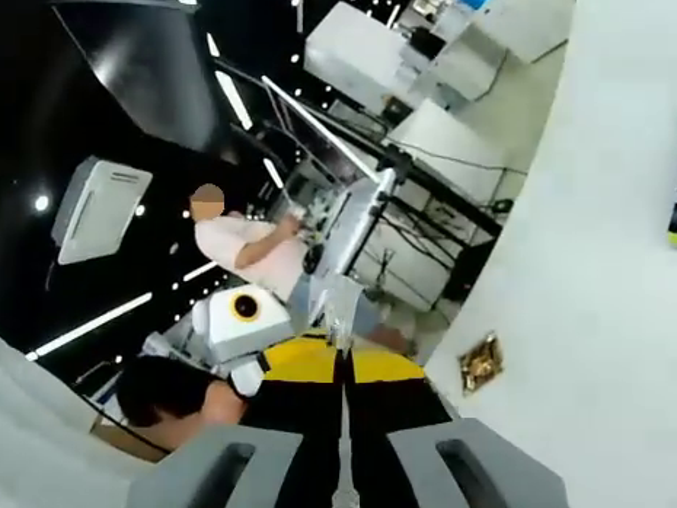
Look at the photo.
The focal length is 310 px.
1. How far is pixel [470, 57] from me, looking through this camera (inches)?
I'd estimate 108.6 inches.
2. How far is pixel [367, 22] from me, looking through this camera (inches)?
I'd estimate 141.6 inches.
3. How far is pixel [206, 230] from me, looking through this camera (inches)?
I'd estimate 55.7 inches.
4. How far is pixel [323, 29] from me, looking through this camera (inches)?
I'd estimate 143.3 inches.
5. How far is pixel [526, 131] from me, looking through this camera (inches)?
I'd estimate 71.5 inches.
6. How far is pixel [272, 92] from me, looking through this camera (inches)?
I'd estimate 17.3 inches.
